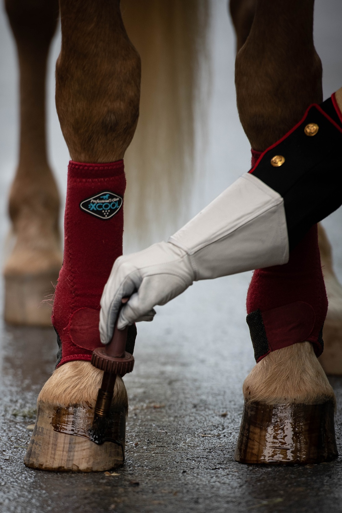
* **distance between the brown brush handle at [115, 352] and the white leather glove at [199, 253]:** 17 cm.
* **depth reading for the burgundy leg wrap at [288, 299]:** 130 cm.
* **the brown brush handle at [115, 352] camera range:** 118 cm.
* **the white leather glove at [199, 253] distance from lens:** 114 cm.
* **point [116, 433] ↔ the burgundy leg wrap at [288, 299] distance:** 30 cm.
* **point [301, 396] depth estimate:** 124 cm.
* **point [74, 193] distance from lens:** 126 cm.
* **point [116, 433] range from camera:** 123 cm.
